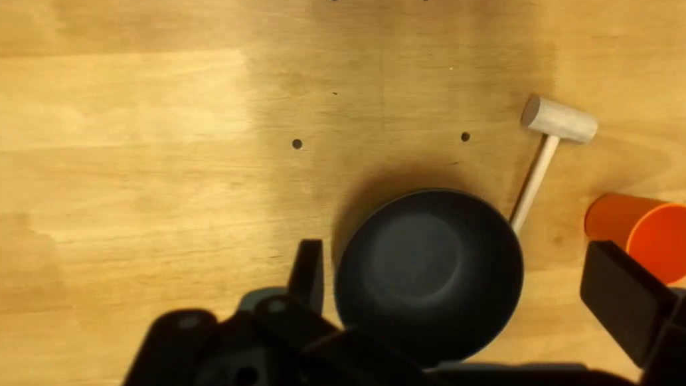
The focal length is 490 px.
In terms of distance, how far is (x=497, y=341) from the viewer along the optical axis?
20.64 inches

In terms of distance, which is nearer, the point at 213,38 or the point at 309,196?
the point at 213,38

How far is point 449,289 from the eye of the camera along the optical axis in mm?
493

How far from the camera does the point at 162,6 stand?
1.386ft

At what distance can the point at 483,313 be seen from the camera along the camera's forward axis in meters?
0.465

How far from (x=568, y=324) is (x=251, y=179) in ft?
1.234

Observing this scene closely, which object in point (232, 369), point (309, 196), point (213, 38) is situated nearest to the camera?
point (232, 369)

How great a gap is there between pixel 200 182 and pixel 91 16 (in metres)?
0.162

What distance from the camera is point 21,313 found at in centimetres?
47.3

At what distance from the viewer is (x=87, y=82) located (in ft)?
1.417

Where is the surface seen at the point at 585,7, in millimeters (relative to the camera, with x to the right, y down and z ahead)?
(225, -172, 447)

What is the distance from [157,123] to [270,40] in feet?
0.408

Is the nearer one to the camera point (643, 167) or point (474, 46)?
point (474, 46)

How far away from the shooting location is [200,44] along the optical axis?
43.1 cm

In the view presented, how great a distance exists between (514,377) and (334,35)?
390 mm

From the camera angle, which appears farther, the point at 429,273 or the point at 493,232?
the point at 429,273

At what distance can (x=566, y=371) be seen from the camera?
93 mm

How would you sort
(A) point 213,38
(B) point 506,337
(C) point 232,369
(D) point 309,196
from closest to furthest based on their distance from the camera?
1. (C) point 232,369
2. (A) point 213,38
3. (D) point 309,196
4. (B) point 506,337

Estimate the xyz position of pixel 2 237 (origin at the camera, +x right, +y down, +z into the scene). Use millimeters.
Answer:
(-308, 41, 456)

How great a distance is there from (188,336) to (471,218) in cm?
38.0

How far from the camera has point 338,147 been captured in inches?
18.09

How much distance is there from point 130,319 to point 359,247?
234 mm

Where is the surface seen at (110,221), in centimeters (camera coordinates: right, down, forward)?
(-21.3, 2.7, 45.9)
